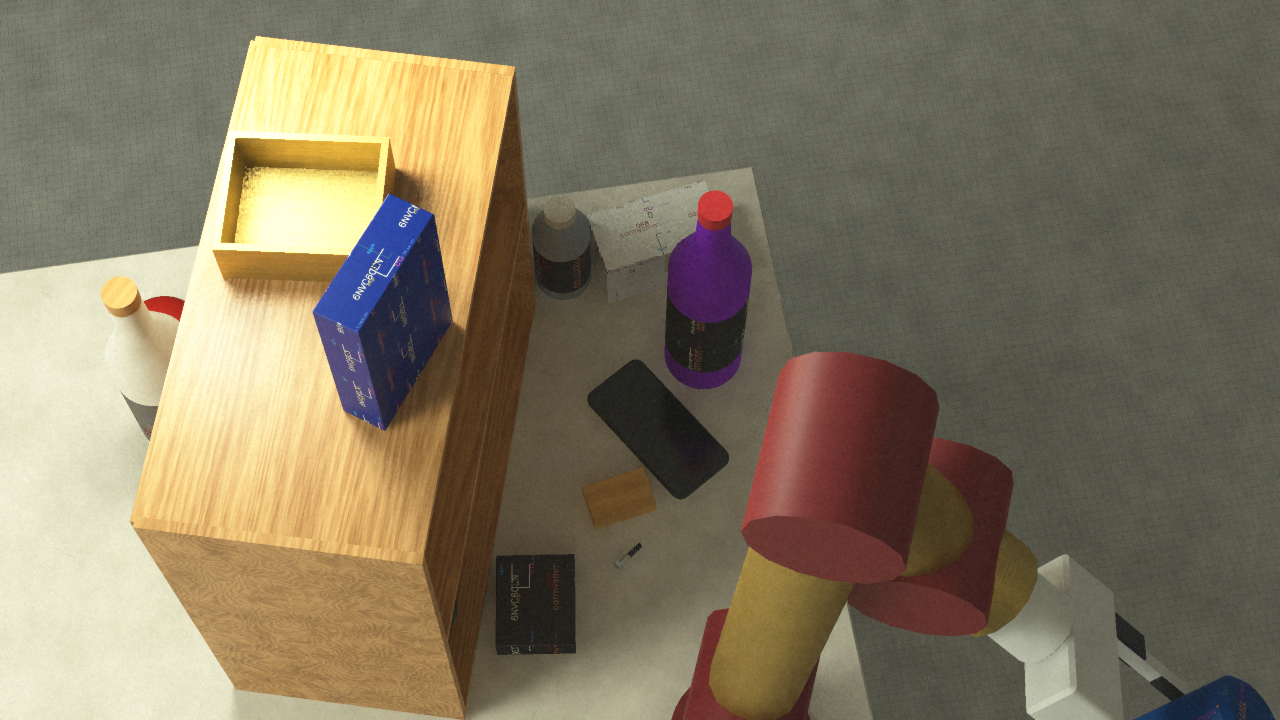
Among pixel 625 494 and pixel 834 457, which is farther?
pixel 625 494

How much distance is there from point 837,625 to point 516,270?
0.452m

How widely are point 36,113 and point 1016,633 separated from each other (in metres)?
2.108

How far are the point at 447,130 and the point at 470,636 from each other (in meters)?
0.512

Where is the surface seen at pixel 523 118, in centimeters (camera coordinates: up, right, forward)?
(36.4, -17.6, 308.2)

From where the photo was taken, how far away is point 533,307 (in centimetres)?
202.0

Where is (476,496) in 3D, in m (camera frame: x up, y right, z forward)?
(-0.130, -0.155, 1.940)

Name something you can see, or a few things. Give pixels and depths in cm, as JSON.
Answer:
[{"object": "block", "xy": [619, 498], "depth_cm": 192.6}, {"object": "tray", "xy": [297, 202], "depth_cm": 158.4}]

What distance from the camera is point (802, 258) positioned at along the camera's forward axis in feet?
9.797

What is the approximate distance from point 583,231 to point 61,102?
142.7 centimetres

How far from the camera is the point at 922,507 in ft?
4.101

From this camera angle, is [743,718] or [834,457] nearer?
[834,457]

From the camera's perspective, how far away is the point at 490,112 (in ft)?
5.323

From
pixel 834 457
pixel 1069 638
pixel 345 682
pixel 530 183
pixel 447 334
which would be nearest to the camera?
pixel 834 457

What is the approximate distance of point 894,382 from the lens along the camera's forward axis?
3.905 feet

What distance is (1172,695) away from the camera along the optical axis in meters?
1.548

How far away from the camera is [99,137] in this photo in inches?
120.58

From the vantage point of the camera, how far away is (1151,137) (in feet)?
10.093
